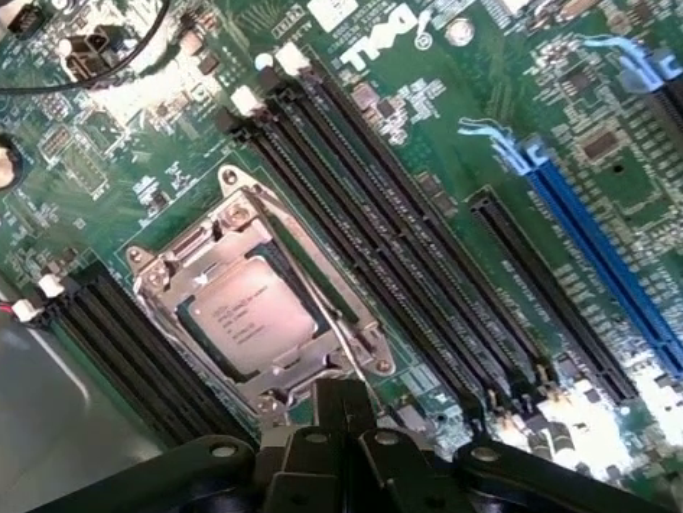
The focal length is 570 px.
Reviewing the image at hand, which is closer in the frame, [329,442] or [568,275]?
[329,442]

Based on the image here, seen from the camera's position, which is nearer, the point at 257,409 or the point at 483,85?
the point at 483,85

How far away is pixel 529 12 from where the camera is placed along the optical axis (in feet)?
0.577

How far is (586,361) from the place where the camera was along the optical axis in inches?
7.99

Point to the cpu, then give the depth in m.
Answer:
[253,309], 0.221 m

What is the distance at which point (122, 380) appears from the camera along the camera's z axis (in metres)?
0.251

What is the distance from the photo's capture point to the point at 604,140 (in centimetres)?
18.6

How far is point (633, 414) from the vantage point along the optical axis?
0.219 meters

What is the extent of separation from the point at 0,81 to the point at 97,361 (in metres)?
0.126

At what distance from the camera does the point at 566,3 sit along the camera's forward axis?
0.173 metres

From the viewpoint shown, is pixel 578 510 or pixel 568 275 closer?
pixel 578 510

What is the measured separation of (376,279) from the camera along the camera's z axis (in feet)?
0.689

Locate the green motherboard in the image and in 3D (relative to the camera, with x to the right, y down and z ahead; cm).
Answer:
(412, 78), at (2.3, -5.9, 18.9)

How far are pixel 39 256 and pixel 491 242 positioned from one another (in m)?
0.189

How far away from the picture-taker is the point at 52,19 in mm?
201

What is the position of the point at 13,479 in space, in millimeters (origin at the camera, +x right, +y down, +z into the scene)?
(-124, 84, 206)

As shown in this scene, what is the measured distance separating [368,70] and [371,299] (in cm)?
8.4

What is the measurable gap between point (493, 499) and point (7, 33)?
227 mm

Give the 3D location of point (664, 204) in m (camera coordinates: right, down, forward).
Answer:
(0.104, -0.017, 0.191)
